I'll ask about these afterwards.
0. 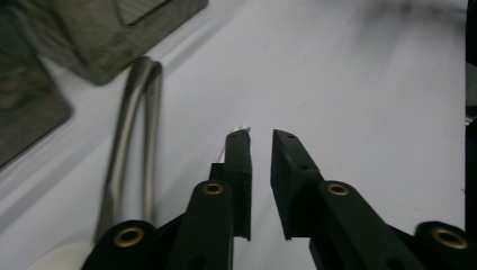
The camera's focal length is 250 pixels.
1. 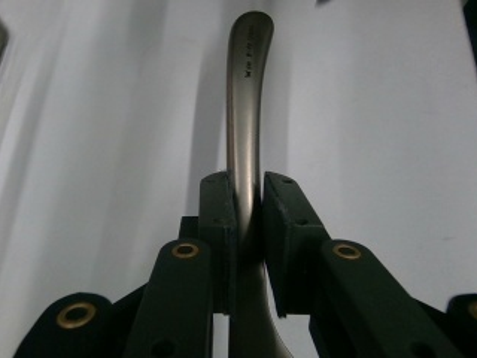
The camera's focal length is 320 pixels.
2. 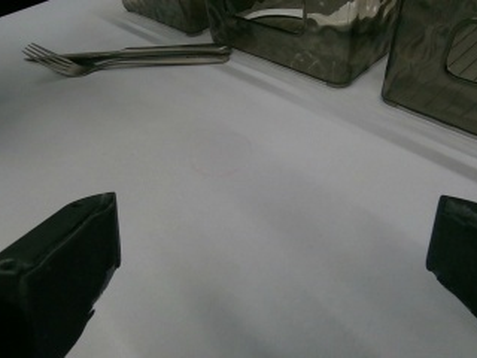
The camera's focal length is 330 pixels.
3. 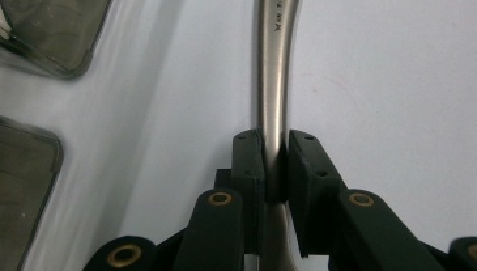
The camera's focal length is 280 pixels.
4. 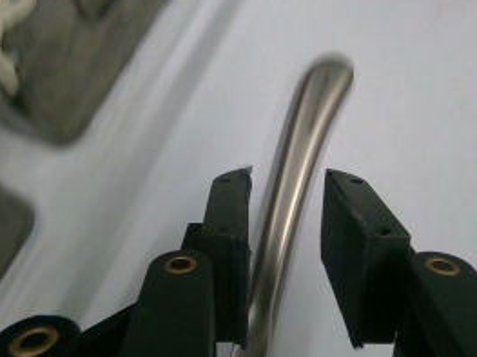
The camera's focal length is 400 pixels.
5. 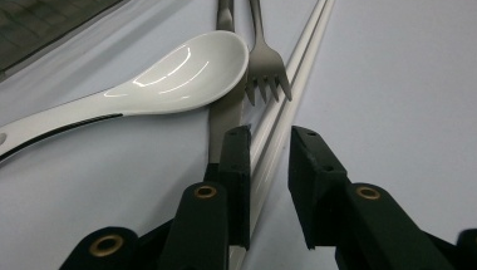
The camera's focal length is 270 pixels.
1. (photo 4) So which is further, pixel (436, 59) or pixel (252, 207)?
pixel (436, 59)
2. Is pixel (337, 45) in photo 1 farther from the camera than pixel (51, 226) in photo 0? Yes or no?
yes
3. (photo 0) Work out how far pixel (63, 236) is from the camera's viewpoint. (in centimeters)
13.1 cm
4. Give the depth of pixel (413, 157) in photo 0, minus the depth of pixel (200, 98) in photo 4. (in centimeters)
2.5 cm
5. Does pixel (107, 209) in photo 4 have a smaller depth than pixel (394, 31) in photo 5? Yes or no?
yes
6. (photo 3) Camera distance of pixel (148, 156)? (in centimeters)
11.6 cm
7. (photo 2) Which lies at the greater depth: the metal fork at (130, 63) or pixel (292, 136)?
the metal fork at (130, 63)
